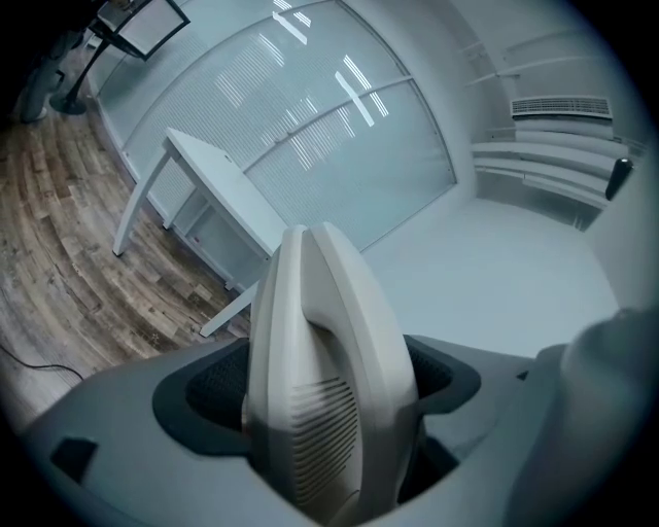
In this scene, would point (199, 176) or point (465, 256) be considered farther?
point (465, 256)

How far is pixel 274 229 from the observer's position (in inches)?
32.28

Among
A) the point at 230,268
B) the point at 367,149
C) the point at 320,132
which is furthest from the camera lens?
the point at 230,268

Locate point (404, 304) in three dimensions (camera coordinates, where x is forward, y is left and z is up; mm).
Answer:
(1045, -538, -298)

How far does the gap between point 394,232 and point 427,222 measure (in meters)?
0.378

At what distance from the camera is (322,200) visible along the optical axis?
3.724ft

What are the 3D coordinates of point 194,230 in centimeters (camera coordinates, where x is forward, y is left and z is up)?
(99.2, 107.9, 26.4)

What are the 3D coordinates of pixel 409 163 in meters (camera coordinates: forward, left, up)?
(1.108, -0.677, 0.855)

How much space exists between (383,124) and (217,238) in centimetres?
159.0

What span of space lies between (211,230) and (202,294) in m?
0.500

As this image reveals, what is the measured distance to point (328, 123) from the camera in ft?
2.921

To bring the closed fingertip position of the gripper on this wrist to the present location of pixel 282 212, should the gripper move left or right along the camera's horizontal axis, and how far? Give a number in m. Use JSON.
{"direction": "left", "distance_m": 0.364}

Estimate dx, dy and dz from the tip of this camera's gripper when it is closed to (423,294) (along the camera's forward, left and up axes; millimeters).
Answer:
(905, -671, -177)

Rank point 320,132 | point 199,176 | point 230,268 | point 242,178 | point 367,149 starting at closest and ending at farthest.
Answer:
point 199,176 → point 242,178 → point 320,132 → point 367,149 → point 230,268

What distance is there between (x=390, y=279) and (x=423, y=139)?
4.207ft

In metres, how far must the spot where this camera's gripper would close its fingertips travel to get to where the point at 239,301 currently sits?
0.769

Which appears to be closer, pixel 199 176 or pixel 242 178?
pixel 199 176

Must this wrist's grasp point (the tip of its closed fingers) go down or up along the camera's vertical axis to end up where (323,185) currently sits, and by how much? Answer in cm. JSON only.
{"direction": "up", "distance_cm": 63.4}

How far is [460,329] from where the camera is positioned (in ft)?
2.451

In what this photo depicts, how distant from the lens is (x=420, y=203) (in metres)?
1.287

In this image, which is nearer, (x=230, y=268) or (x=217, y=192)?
(x=217, y=192)

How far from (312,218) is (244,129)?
82.5 cm

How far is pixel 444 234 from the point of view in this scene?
1240 mm

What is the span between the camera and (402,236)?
1343 mm

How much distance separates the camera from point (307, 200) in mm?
1113

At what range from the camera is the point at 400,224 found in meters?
1.324

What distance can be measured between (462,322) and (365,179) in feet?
4.012
